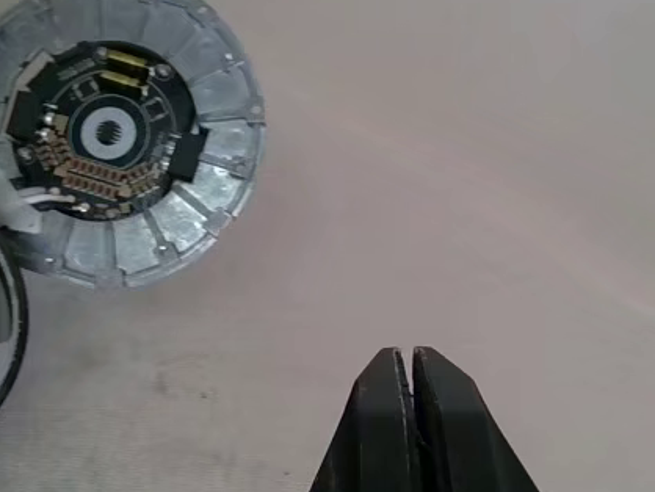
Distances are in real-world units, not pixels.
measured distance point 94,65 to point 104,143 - 1.0 in.
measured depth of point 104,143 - 7.2 in.
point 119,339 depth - 7.6 in.
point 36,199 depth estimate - 6.9 in.
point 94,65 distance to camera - 7.3 in.
